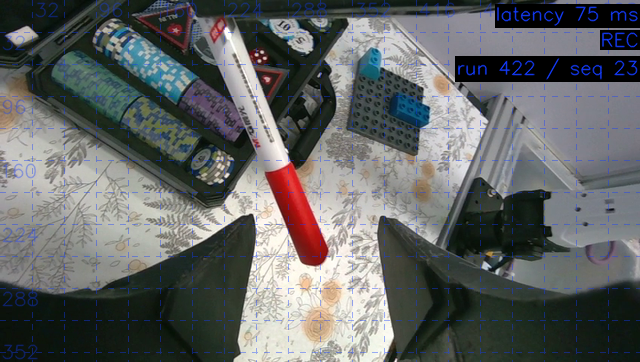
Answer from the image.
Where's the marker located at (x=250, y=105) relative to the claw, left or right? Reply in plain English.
To grasp the marker located at (x=250, y=105), the jaws have to slide left.
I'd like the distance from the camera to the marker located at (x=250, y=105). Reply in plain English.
The image puts the marker located at (x=250, y=105) at a depth of 0.106 m.
